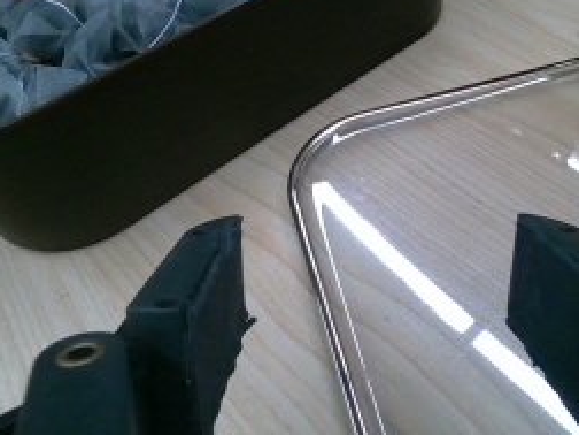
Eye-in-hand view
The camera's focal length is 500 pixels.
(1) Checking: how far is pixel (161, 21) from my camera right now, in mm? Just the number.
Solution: 196
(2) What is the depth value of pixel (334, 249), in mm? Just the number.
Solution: 185
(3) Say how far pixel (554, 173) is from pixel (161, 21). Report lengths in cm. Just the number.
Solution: 16.4
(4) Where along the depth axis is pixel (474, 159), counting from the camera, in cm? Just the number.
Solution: 19.8
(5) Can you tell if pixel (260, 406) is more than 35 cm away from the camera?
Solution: No.
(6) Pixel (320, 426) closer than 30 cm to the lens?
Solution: Yes.
